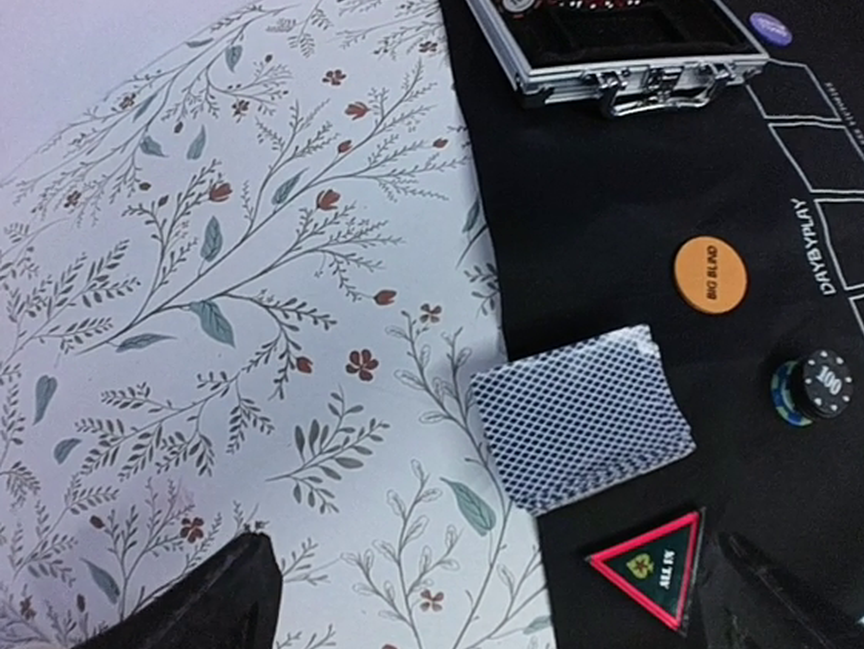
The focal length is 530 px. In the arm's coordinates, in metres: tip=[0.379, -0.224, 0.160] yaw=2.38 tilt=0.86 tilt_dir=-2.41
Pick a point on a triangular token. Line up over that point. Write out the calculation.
Triangular token: at (652, 566)
Going straight down, the gripper lands at: (460, 536)
Error right in the picture ≈ 0.095 m
Error up in the picture ≈ -0.019 m
Picture right, in the arm's axes = (cos(yaw), sin(yaw)) = (cos(2.38), sin(2.38)) = (-0.724, 0.690)
Picture up, in the arm's axes = (-sin(yaw), cos(yaw)) = (-0.690, -0.724)
Move = error right × picture right + error up × picture up = 0.095 × (-0.724, 0.690) + (-0.019) × (-0.690, -0.724) = (-0.056, 0.079) m
Goal = tip + move = (0.379, -0.224) + (-0.056, 0.079) = (0.323, -0.145) m
Length of the move = √((-0.056)² + 0.079²) = 0.097 m
Lined up before moving (within 0.02 m)? 0.097 ≥ 0.02, so no
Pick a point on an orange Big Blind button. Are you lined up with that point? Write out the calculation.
Orange Big Blind button: at (710, 270)
Going straight down, the gripper lands at: (460, 536)
Error right in the picture ≈ 0.147 m
Error up in the picture ≈ 0.146 m
Picture right, in the arm's axes = (cos(yaw), sin(yaw)) = (cos(2.38), sin(2.38)) = (-0.724, 0.690)
Picture up, in the arm's axes = (-sin(yaw), cos(yaw)) = (-0.690, -0.724)
Move = error right × picture right + error up × picture up = 0.147 × (-0.724, 0.690) + 0.146 × (-0.690, -0.724) = (-0.207, -0.004) m
Goal = tip + move = (0.379, -0.224) + (-0.207, -0.004) = (0.172, -0.228) m
Length of the move = √((-0.207)² + (-0.004)²) = 0.207 m
Lined up (within 0.02 m)? 0.207 ≥ 0.02, so no
